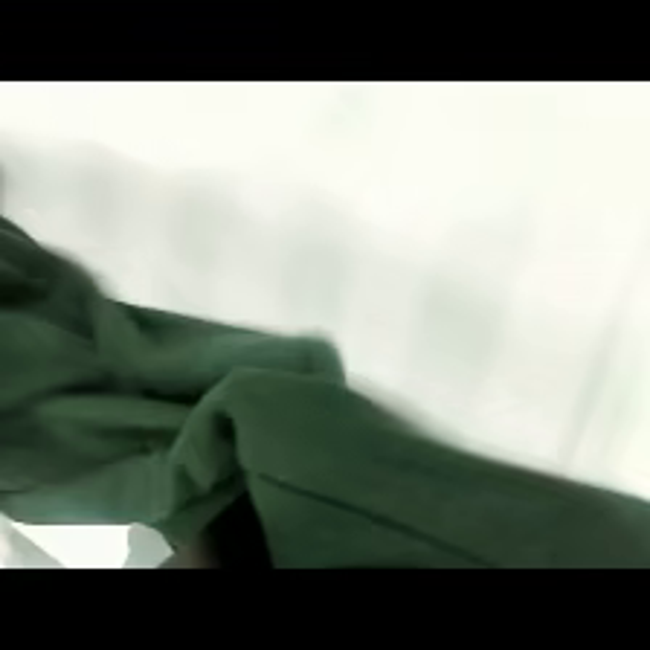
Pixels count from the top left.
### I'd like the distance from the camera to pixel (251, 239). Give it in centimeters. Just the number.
35.8

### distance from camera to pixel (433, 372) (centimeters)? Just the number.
32.9

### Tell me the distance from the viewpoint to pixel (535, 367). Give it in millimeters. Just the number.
312

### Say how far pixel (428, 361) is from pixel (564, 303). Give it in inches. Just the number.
2.7

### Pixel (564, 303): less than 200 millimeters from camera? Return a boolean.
false

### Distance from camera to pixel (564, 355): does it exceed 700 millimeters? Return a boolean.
false

